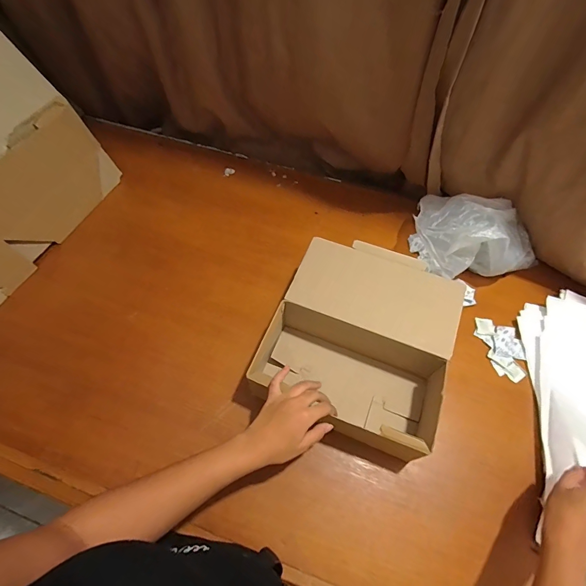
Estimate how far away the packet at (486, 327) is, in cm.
64.8
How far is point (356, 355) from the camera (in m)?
0.53
